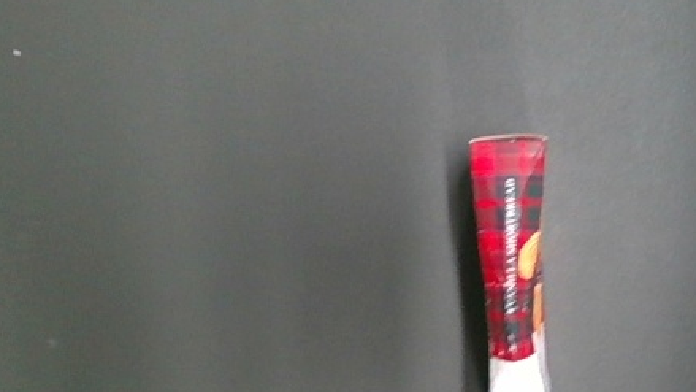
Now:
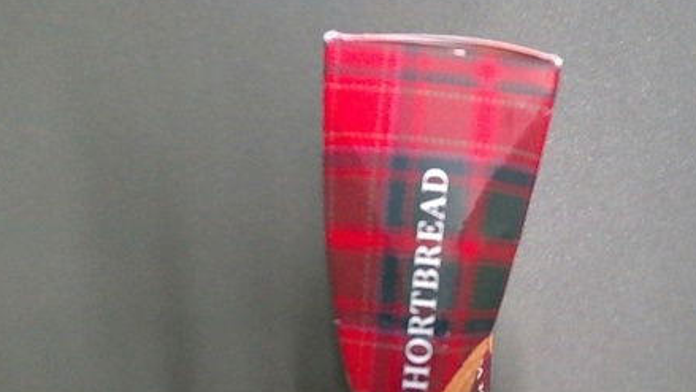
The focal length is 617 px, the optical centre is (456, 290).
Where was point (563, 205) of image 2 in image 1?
[590, 206]
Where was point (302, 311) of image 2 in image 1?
[453, 255]
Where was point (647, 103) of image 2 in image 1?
[636, 155]
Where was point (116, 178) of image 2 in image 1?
[364, 184]
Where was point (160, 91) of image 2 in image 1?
[389, 141]
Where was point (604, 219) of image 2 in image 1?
[612, 214]
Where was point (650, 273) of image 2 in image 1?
[635, 243]
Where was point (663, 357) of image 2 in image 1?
[640, 288]
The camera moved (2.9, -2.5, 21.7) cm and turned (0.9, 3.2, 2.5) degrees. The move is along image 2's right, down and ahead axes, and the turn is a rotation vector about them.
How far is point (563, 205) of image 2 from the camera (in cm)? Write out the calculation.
Match in image 1: (590, 206)
Lens distortion: small
With the camera's turn undone = (590, 206) rotated by (-0.9, -3.2, -2.5) degrees = (551, 212)
Parallax in x = 551 - 563 = -12 px
Pixels from centre = 551 - 456 = 95 px
Depth = (focal length * move right - pixels from centre * move ahead) / parallax = (617 * 2.9 - 95 * 21.7) / (-12) = (1789.3 - 2061.5) / (-12) = -272.2 / (-12) = 22.7 cm
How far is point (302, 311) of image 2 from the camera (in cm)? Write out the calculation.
Match in image 1: (453, 255)
Lens distortion: small
With the camera's turn undone = (453, 255) rotated by (-0.9, -3.2, -2.5) degrees = (417, 266)
Parallax in x = 417 - 302 = 115 px
Pixels from centre = 417 - 456 = -39 px
Depth = (focal length * move right - pixels from centre * move ahead) / parallax = (617 * 2.9 - (-39) * 21.7) / 115 = (1789.3 - (-846.3)) / 115 = 2635.6 / 115 = 22.9 cm
